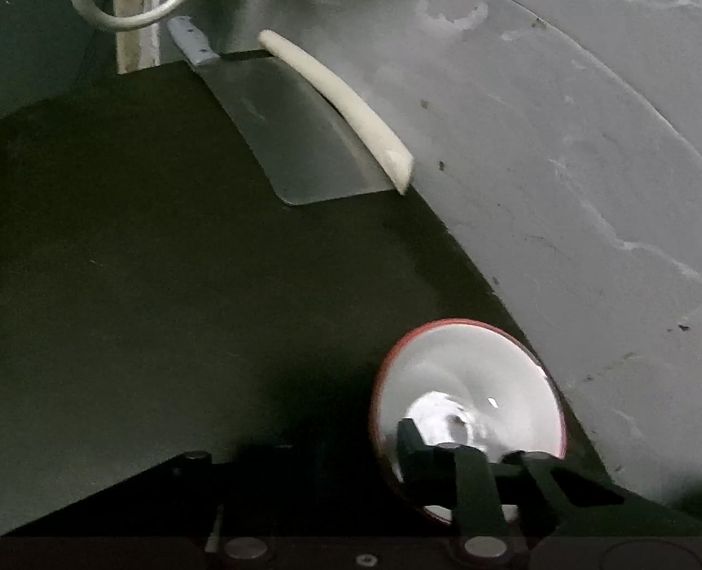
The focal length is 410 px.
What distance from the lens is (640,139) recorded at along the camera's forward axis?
0.138 m

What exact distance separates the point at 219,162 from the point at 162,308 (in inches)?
4.23

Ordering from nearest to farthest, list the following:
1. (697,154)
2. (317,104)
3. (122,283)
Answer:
1. (697,154)
2. (122,283)
3. (317,104)

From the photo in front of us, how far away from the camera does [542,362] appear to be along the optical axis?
222mm

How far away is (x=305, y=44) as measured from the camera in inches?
12.92

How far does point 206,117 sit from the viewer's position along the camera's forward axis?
0.266 metres

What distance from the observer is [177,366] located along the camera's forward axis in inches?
6.66

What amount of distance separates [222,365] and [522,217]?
0.564ft

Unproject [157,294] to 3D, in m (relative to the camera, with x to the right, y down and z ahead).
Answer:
(-0.095, 0.003, 0.186)

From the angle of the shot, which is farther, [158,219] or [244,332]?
[158,219]

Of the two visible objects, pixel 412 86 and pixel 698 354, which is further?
pixel 412 86

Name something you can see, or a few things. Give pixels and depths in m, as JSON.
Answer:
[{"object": "white bowl", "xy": [471, 375], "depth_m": 0.181}, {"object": "dark counter", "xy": [115, 283], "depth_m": 0.183}]

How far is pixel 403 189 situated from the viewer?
26.0 centimetres

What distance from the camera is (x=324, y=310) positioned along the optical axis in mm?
203

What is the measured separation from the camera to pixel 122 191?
0.215m

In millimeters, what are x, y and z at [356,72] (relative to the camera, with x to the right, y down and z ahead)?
(3, -165, 287)

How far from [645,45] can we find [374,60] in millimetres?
192

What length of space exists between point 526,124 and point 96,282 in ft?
0.767
